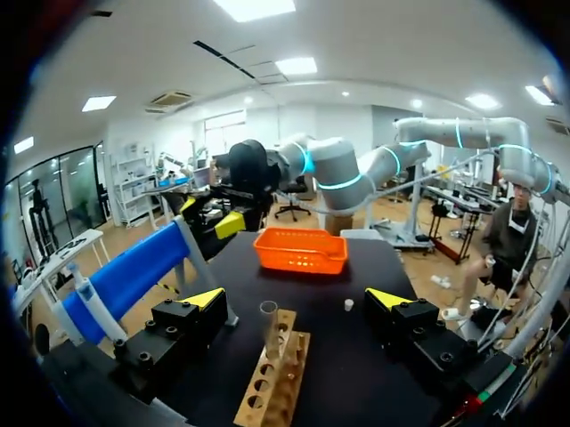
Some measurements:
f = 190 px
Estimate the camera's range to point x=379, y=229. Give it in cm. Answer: 230.8 cm
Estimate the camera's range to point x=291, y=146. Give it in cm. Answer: 39.8 cm
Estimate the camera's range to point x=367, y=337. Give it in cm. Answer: 34.7 cm
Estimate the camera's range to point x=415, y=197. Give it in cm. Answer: 205.3 cm
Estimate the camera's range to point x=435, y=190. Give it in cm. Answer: 195.0 cm
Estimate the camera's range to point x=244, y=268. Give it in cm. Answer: 61.6 cm
